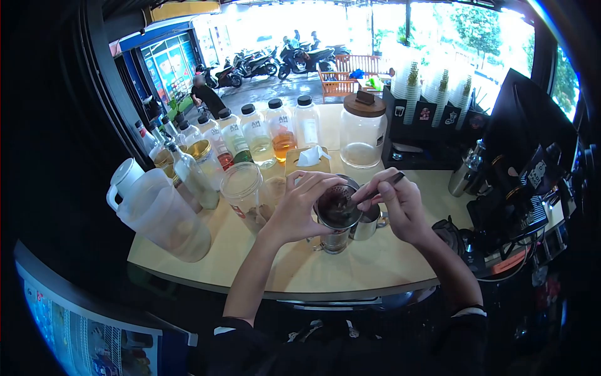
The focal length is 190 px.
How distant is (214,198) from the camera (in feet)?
1.920

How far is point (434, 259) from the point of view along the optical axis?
0.752ft

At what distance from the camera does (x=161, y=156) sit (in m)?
0.581

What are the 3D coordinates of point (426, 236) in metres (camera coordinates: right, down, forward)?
(0.164, 0.056, 0.216)

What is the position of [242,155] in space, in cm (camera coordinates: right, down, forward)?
(-22.7, -13.9, 66.6)

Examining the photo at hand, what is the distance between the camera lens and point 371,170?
60.8 centimetres

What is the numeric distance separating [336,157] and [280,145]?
0.662ft

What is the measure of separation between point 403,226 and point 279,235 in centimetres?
18.0

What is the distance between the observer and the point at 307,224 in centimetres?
29.0

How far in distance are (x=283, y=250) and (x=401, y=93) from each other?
546mm

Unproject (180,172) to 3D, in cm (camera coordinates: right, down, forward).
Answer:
(-35.1, -6.1, 46.4)

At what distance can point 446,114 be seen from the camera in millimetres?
432

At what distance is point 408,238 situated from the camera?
0.724 feet

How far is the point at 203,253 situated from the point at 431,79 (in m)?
0.849

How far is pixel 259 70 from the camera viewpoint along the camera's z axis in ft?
17.159

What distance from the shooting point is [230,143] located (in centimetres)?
63.7
